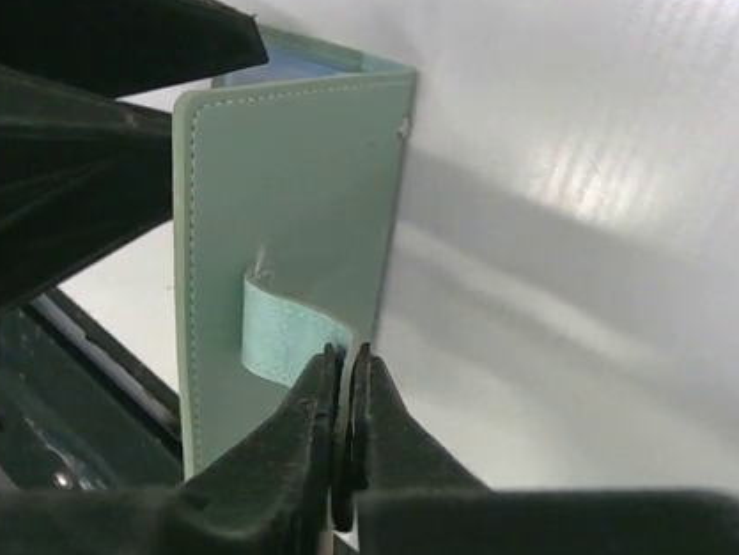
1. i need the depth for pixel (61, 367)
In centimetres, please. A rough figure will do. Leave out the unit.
37
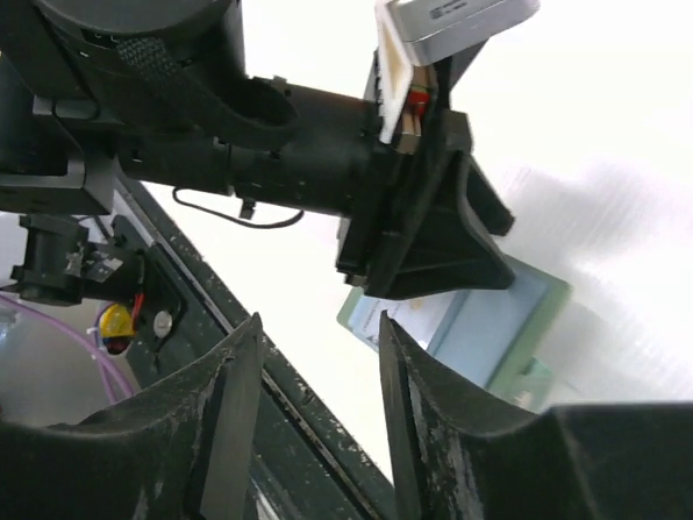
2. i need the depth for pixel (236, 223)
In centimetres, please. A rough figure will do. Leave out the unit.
45
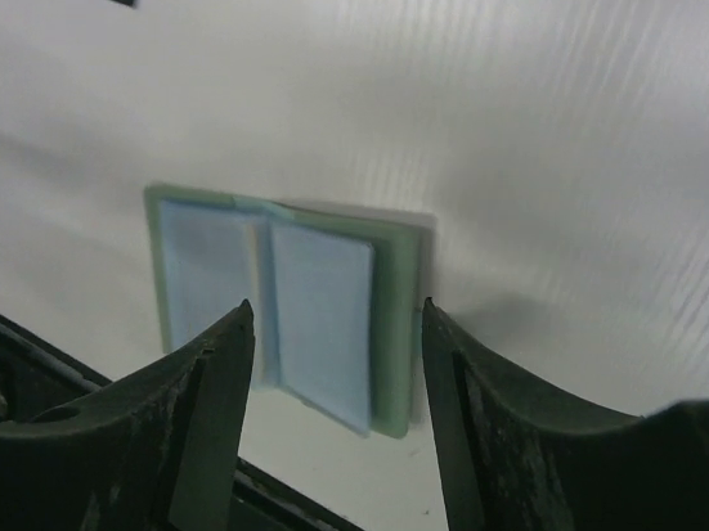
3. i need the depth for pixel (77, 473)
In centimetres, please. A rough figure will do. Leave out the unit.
6
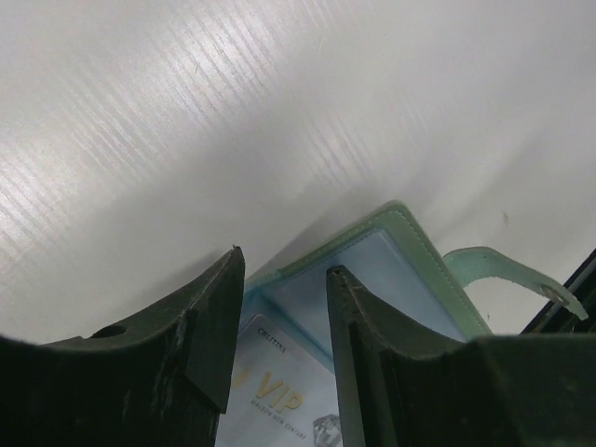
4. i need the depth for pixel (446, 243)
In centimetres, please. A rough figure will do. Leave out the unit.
22
